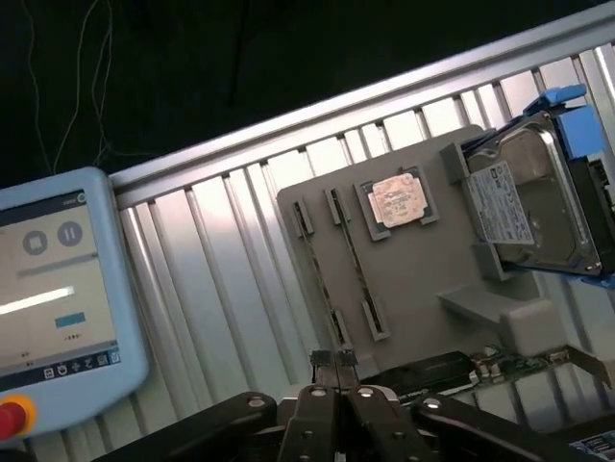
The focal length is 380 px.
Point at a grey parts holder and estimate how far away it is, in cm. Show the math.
Location: (375, 279)
Edge pixels: (307, 294), (476, 238)
Size in pixels = √((476 - 307)² + (294 - 238)²) = 178 px
Actual size ≈ 16.9 cm
Distance from the camera = focal length × actual size / size in pixels = 380 × 16.9 / 178 = 36.1 cm
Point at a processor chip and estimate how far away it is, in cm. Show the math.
Location: (398, 201)
Edge pixels: (372, 209), (423, 192)
Size in pixels = √((423 - 372)² + (209 - 192)²) = 54 px
Actual size ≈ 4.9 cm
Distance from the camera = focal length × actual size / size in pixels = 380 × 4.9 / 54 = 34.5 cm
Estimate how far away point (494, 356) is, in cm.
30.8
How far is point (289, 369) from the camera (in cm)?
37.0
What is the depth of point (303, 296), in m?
0.370
